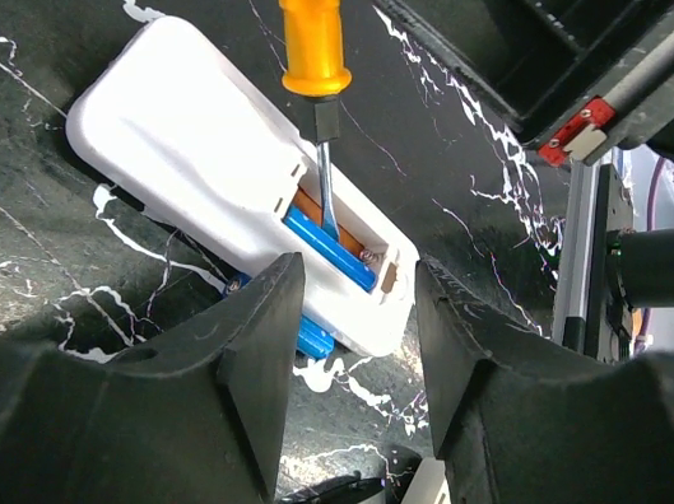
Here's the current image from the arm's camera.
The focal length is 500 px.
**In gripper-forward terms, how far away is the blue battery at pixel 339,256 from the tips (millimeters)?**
about 9 mm

